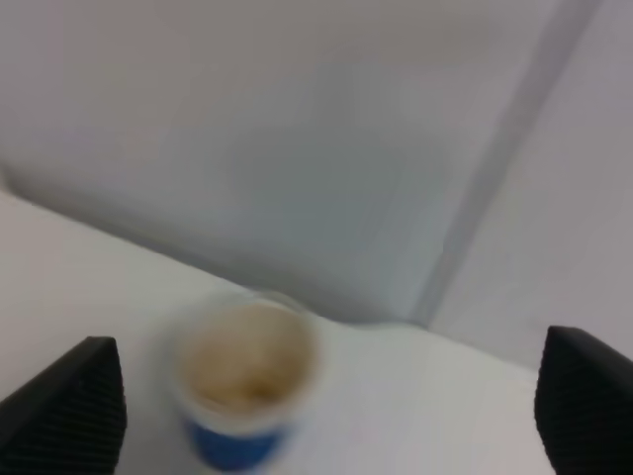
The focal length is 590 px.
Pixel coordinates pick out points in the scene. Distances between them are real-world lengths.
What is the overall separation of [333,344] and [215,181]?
0.151 meters

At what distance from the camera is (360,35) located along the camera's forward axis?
33.9 centimetres

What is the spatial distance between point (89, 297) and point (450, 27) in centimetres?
30.8

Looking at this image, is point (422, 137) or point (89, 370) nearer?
point (89, 370)

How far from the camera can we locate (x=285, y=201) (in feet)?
1.419

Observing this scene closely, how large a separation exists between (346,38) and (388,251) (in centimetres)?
14.8

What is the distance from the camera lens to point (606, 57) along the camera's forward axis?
29.5 cm

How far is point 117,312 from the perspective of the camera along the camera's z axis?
1.415ft

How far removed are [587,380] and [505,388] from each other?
339 mm

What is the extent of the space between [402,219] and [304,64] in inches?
4.61

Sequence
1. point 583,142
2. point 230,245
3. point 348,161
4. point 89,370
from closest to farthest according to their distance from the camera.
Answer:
point 89,370 < point 583,142 < point 348,161 < point 230,245

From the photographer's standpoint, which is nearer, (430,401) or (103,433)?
(103,433)

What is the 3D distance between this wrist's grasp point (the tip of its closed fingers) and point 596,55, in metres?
0.254

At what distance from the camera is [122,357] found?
402 mm

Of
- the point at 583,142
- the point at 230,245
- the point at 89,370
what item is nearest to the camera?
the point at 89,370

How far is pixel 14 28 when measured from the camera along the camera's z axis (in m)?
0.444

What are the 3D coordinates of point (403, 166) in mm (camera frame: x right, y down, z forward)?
(56, -47, 373)

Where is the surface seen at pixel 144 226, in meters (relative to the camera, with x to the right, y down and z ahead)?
(-0.148, -0.013, 0.522)

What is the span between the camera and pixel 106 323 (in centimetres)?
42.3

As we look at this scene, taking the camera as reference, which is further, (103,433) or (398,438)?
(398,438)

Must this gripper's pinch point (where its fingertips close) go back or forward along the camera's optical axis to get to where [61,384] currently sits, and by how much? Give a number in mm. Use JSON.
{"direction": "back", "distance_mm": 25}

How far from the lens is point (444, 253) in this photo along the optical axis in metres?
0.398

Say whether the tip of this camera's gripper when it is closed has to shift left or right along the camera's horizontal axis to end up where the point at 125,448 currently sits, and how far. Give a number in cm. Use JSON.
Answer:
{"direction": "left", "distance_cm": 11.6}

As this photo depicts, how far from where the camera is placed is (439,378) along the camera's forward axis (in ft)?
1.379

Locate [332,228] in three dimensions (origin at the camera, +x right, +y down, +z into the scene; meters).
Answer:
(0.013, -0.010, 0.428)

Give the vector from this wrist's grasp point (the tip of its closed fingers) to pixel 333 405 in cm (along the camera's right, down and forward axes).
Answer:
(0.8, 7.6, 27.0)

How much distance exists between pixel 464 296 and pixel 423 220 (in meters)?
0.067
